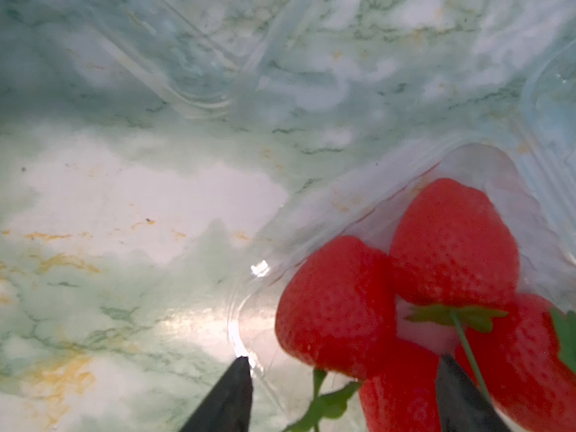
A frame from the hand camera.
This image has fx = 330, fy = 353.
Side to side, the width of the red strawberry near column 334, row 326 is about 1.4 inches.
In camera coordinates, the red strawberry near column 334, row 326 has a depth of 3.9 inches.
